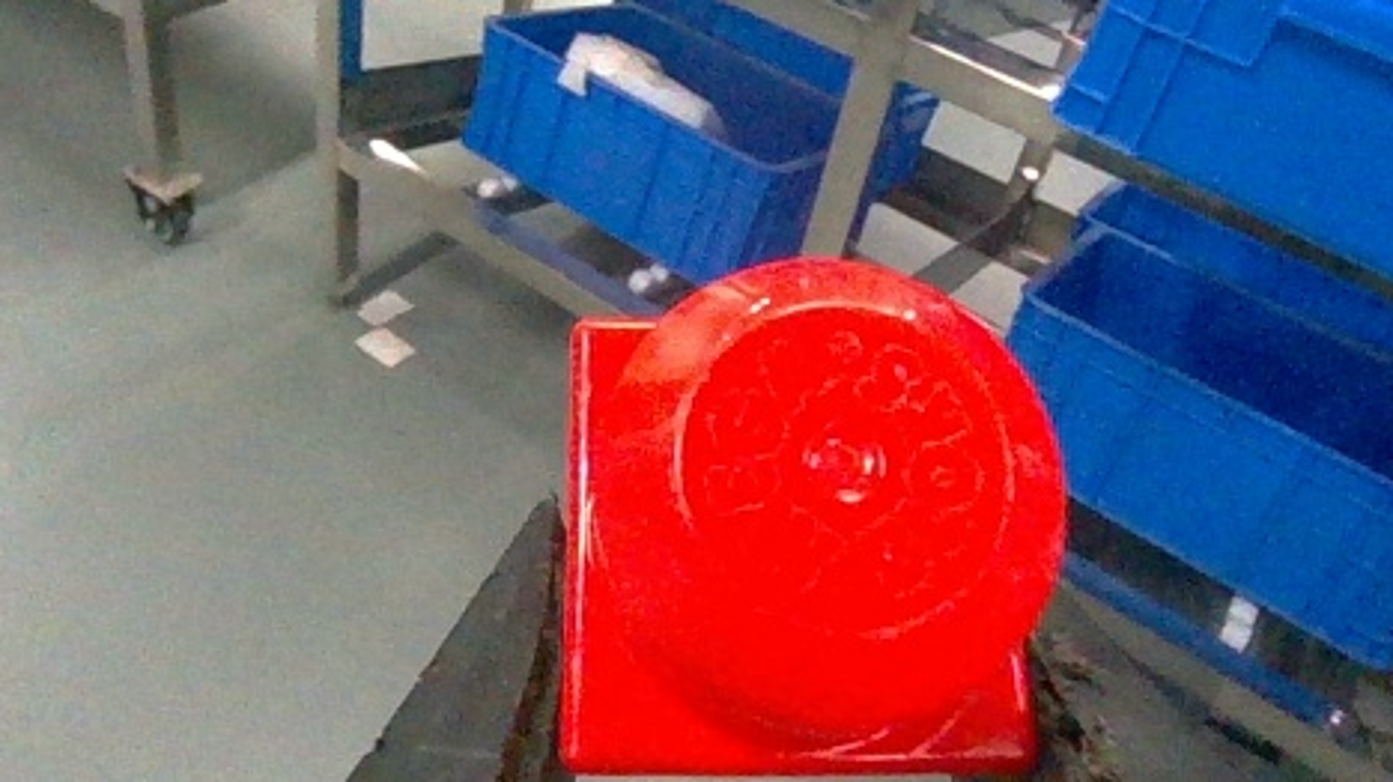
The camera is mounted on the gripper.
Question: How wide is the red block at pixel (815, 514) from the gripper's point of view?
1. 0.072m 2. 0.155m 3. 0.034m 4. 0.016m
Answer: 3. 0.034m

